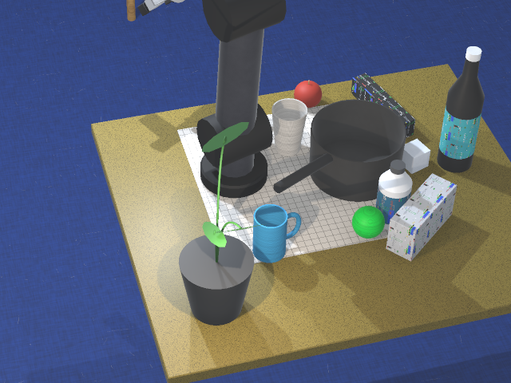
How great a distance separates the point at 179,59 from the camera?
4195 millimetres

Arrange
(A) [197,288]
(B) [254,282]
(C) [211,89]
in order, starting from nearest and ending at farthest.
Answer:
1. (A) [197,288]
2. (B) [254,282]
3. (C) [211,89]

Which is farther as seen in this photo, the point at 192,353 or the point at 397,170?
the point at 397,170

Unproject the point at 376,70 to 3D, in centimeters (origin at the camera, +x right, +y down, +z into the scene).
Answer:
(39.6, -39.6, 417.8)

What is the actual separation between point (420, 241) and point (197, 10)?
2.049 metres

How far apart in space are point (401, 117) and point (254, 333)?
0.665m

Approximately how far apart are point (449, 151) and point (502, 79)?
152.6 centimetres

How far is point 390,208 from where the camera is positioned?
2.574m

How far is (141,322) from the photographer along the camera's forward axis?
3.380 metres

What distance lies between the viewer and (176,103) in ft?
13.233

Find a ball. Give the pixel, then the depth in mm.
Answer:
(368, 222), 2551 mm

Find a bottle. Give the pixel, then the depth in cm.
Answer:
(393,190), 254.3 cm

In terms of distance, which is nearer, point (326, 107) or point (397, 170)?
point (397, 170)

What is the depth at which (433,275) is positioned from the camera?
2530 millimetres

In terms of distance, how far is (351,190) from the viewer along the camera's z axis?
265.1 cm

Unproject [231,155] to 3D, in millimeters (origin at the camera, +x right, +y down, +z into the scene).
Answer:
(-49, -74, 2587)

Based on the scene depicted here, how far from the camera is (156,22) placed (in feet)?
14.231

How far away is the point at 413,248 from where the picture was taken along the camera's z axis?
253.0 centimetres

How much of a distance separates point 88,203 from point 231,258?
139.6cm
